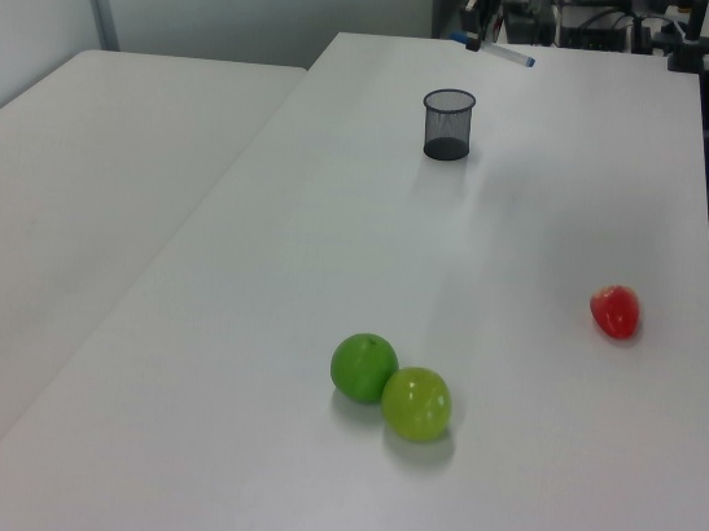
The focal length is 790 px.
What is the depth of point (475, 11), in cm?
117.4
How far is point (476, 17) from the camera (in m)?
1.19
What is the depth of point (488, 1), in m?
1.20
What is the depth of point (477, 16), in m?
1.19
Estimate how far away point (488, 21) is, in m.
1.25
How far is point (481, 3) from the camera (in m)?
1.19
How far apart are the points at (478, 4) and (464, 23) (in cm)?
3.5
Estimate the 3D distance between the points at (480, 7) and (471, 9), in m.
0.04
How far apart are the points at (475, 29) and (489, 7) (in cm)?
3.8
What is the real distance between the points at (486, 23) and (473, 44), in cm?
4.1
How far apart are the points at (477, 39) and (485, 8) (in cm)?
5.7
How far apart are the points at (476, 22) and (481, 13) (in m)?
0.03
